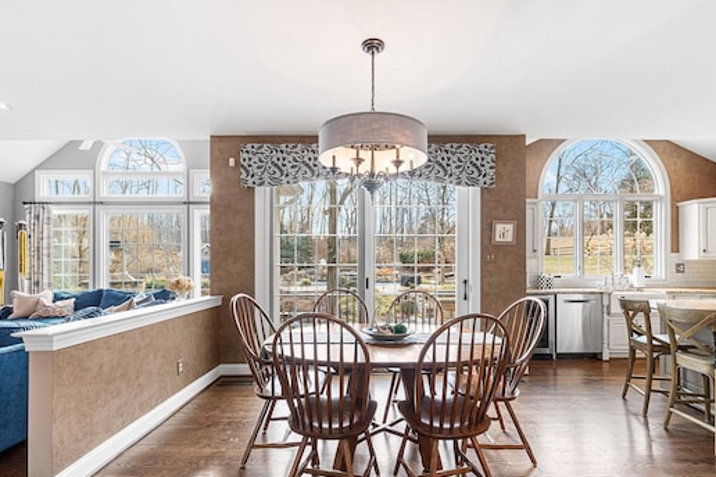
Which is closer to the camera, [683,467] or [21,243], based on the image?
[683,467]

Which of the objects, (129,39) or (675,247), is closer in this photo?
(129,39)

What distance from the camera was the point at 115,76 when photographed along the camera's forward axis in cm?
333

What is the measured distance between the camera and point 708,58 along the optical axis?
2.94 m

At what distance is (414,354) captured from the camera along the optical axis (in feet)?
7.33

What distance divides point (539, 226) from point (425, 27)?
3.93 meters

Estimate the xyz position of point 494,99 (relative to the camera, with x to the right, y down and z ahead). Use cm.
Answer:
(117, -118, 366)

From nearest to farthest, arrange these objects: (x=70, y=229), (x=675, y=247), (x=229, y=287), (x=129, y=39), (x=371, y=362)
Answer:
1. (x=371, y=362)
2. (x=129, y=39)
3. (x=229, y=287)
4. (x=675, y=247)
5. (x=70, y=229)

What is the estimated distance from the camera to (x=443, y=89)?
3.47 metres

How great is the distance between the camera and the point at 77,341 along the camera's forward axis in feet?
7.62

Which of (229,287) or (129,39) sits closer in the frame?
(129,39)

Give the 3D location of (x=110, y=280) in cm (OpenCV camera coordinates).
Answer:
(-392, 69, 681)

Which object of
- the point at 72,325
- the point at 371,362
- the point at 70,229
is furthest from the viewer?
the point at 70,229

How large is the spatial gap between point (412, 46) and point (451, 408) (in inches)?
87.1

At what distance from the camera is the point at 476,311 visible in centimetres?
445

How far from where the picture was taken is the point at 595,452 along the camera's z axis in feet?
8.50

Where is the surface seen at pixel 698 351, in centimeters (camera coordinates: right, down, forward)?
(254, 84, 305)

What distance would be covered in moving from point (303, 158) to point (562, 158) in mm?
3758

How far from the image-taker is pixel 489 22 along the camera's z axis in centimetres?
252

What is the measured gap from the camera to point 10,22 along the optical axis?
2.63m

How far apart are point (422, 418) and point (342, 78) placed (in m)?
2.48

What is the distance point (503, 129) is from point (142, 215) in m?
5.54

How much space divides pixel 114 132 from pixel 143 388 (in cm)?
302
